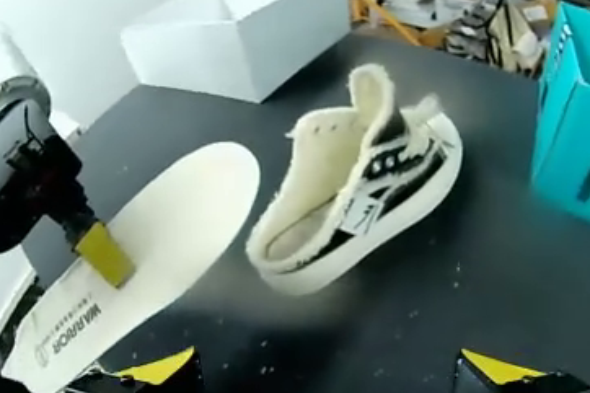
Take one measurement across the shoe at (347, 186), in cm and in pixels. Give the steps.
Physical size ≈ 13.3 cm
Opposite edges: (295, 128), (392, 236)
Size in the image = √((392 - 295)² + (236 - 128)²) = 145 px
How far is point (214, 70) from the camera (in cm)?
48.0
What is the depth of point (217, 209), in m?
0.218
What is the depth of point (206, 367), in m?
0.278
